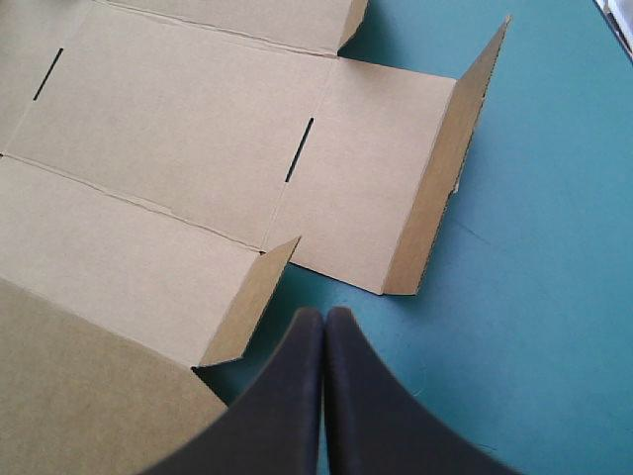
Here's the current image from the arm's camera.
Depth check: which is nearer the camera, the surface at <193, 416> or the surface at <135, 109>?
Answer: surface at <193, 416>
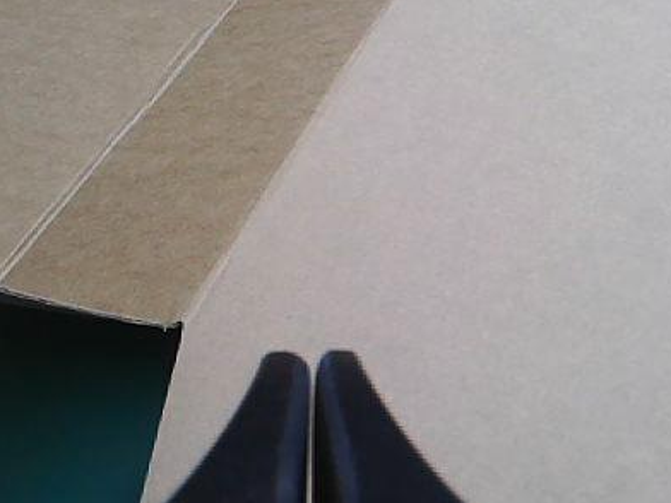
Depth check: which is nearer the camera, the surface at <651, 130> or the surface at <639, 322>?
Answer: surface at <639, 322>
